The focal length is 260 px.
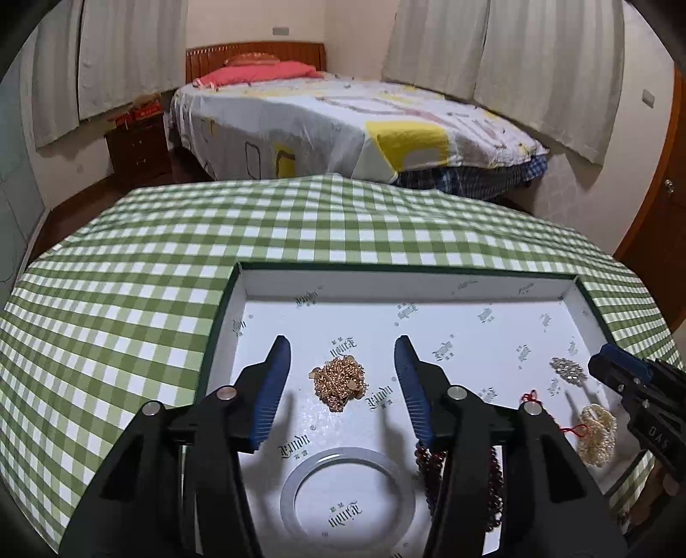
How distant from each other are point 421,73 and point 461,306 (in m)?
1.88

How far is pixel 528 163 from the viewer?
96.4cm

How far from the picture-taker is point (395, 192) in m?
0.37

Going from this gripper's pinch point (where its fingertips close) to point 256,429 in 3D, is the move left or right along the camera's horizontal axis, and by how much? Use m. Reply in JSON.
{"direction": "left", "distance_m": 0.026}

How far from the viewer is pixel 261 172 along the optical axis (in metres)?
0.63

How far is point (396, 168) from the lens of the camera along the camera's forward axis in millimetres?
413

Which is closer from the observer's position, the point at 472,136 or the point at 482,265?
the point at 482,265

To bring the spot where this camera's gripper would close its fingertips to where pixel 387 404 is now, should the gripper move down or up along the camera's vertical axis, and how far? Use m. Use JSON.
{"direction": "down", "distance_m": 0.042}

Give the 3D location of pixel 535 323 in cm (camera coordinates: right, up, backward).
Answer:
(17.8, -4.3, -19.5)

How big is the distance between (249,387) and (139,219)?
30.7 centimetres

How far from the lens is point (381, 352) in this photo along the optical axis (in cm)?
17.0

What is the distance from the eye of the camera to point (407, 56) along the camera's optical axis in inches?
53.22

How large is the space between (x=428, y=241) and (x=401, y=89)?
1.43 m

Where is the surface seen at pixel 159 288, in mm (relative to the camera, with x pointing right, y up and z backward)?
(-160, -10, -190)

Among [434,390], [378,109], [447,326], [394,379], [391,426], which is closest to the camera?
[434,390]

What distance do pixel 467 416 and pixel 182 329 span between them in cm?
18.7

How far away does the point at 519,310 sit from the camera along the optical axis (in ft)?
0.67

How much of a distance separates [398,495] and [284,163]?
589mm

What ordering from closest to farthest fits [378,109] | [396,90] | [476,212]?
1. [476,212]
2. [378,109]
3. [396,90]

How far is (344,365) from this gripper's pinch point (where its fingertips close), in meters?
0.03

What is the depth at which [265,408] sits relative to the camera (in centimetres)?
7.9

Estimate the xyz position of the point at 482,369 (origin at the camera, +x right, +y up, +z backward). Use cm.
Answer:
(10.0, -6.7, -16.3)

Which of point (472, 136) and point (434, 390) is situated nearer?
point (434, 390)

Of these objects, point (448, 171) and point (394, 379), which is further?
point (448, 171)

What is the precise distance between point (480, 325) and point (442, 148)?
15.98 inches

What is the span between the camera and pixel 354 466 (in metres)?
0.12

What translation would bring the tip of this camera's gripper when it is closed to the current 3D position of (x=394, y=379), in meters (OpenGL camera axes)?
(0.033, -0.030, -0.027)
